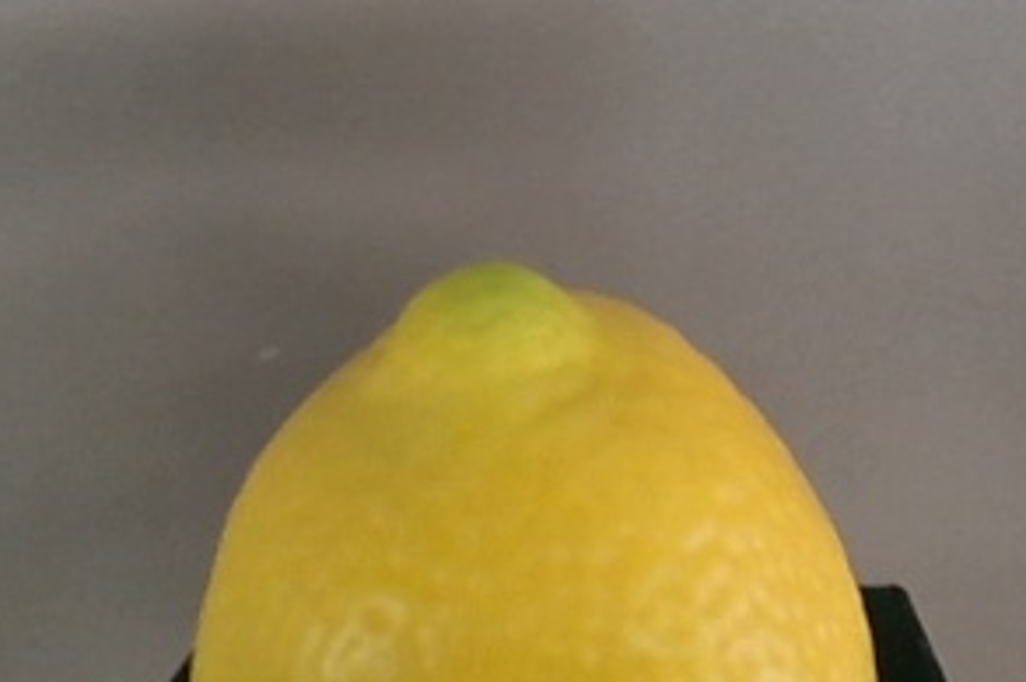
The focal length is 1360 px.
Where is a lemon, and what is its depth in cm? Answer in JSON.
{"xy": [537, 676], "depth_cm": 11.2}
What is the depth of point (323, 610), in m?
0.116
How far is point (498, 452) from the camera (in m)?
0.125
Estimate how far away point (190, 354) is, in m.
0.293
